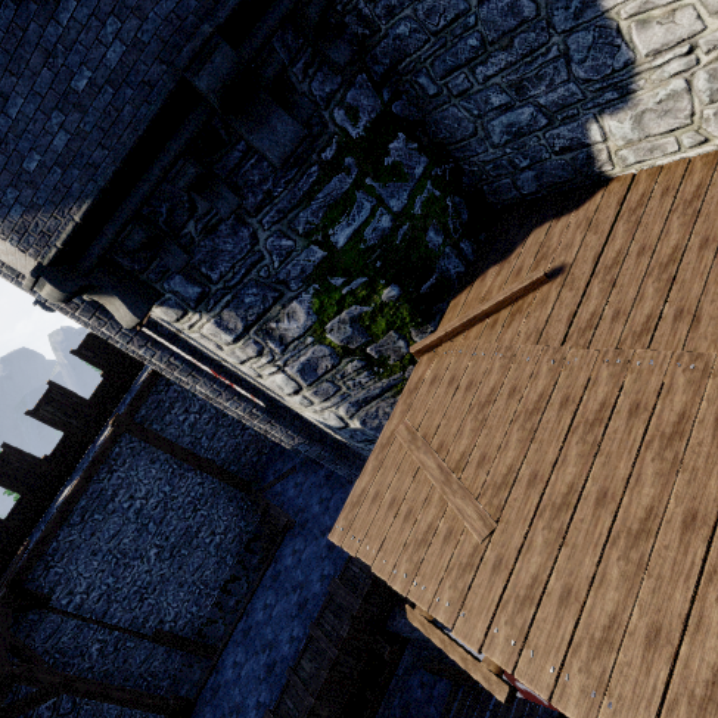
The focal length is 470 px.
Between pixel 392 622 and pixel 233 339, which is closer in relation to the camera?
pixel 233 339

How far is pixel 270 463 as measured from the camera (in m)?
16.0

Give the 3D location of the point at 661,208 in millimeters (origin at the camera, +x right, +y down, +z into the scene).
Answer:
(3275, -1642, 5364)

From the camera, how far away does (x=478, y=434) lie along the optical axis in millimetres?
5362

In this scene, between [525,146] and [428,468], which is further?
[525,146]

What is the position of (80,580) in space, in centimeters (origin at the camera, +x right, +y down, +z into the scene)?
(-812, 643, 1328)

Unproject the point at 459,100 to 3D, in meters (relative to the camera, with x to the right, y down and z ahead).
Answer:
(1.28, -3.34, 6.16)

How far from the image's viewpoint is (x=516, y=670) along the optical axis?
3.83 metres

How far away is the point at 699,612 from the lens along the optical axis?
10.8ft

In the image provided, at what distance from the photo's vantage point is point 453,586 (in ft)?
15.0

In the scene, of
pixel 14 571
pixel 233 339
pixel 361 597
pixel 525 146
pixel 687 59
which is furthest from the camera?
pixel 14 571

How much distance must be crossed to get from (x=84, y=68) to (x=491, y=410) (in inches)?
214

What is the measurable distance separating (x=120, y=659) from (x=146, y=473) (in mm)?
5677

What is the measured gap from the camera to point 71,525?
13059 mm

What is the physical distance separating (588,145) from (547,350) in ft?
8.74

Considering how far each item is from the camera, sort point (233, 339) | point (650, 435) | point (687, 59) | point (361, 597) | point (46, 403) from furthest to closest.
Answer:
point (46, 403) → point (361, 597) → point (233, 339) → point (687, 59) → point (650, 435)

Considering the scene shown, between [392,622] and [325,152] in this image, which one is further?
[392,622]

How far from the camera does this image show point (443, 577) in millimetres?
4706

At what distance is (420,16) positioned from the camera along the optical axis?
17.7 feet

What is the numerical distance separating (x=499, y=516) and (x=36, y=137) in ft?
19.8

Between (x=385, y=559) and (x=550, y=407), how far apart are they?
241 centimetres

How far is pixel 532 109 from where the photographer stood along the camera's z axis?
5809 mm

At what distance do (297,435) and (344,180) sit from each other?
5781mm
